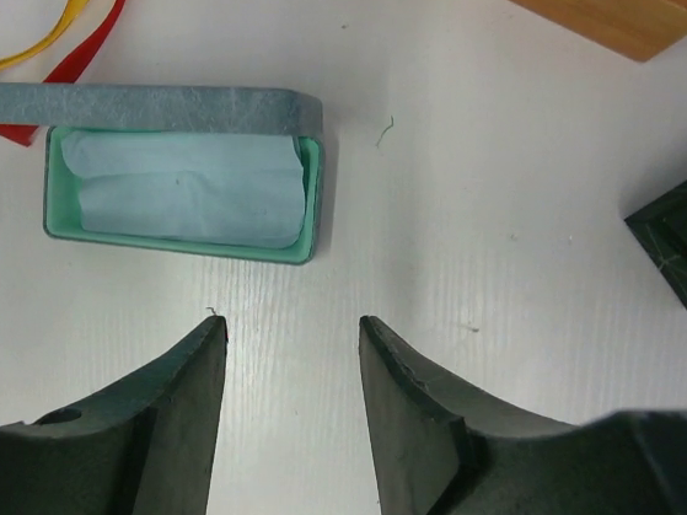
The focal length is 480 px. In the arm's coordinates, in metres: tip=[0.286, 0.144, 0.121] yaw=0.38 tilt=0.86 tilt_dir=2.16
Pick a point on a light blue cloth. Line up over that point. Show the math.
Light blue cloth: at (202, 188)
Going straight down, the gripper lands at: (341, 290)
Offset right in the image ≈ -0.079 m
Offset up in the image ≈ 0.056 m
Image right, in the arm's axes = (cos(yaw), sin(yaw)) = (cos(0.38), sin(0.38)) = (0.929, 0.371)
Image up, in the arm's axes = (-sin(yaw), cos(yaw)) = (-0.371, 0.929)
Move = offset right × image right + offset up × image up = -0.079 × (0.929, 0.371) + 0.056 × (-0.371, 0.929) = (-0.094, 0.023) m
Goal = tip + move = (0.286, 0.144) + (-0.094, 0.023) = (0.192, 0.167) m
Distance to move = √((-0.094)² + 0.023²) = 0.097 m
Lined up to begin with (within 0.02 m)? 0.097 ≥ 0.02, so no
